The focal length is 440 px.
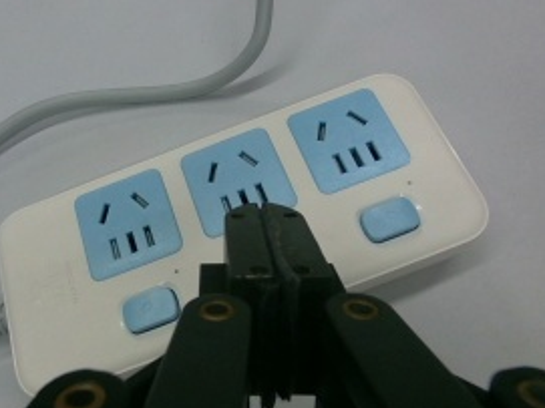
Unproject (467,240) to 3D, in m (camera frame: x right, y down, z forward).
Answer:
(0.062, 0.012, 0.148)

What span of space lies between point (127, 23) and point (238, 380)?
219mm

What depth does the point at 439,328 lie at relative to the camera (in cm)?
16.6

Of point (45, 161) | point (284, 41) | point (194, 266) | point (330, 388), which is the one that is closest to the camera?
point (330, 388)

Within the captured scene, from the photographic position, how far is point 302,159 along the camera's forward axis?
0.158 metres

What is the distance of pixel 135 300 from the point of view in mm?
140

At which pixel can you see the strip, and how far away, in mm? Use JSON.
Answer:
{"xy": [49, 260], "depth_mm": 147}

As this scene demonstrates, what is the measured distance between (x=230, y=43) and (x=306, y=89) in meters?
0.048

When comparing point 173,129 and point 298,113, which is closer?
point 298,113

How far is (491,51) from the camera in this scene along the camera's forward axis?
0.692 feet

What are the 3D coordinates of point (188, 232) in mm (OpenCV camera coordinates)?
(-29, 10, 149)

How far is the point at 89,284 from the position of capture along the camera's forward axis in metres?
0.143

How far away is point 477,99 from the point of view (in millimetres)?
201

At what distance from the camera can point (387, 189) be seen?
0.153 m

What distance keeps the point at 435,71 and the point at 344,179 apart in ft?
0.290

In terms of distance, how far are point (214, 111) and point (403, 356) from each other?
0.160m

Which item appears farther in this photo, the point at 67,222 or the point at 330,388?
the point at 67,222

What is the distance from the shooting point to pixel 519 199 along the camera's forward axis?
0.183m
